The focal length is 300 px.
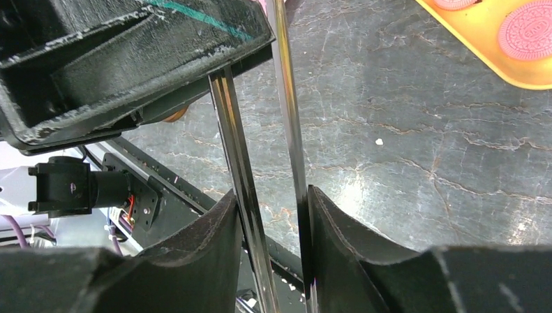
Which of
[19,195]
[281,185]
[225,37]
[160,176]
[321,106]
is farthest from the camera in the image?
[160,176]

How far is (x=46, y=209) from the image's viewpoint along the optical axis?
0.40m

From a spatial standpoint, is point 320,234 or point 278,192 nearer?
point 320,234

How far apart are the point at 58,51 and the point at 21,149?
32mm

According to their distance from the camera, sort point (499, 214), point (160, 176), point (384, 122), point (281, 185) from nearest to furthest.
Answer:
point (499, 214) → point (384, 122) → point (281, 185) → point (160, 176)

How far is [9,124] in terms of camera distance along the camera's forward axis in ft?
0.29

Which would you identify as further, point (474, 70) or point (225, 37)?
point (474, 70)

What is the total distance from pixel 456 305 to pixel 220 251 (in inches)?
2.61

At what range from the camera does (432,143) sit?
264mm

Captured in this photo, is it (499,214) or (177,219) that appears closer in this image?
(499,214)

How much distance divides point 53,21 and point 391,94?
26.5 cm

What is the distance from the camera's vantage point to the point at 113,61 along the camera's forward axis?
0.09 metres

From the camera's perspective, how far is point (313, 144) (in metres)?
0.33

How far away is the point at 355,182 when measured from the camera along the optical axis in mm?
303

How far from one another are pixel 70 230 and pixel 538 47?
2.755ft

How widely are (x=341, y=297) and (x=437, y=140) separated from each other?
0.763 feet

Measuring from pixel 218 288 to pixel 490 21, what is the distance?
28.7 cm

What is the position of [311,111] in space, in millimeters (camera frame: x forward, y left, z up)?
(337, -40, 51)

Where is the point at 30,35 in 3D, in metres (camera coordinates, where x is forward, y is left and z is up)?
(0.097, 0.079, 0.039)

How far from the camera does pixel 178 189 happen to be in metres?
0.47

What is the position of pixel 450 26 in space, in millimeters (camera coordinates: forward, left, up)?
(248, -146, 109)

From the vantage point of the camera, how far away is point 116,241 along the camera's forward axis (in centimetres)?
55.5

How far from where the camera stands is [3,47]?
91 mm
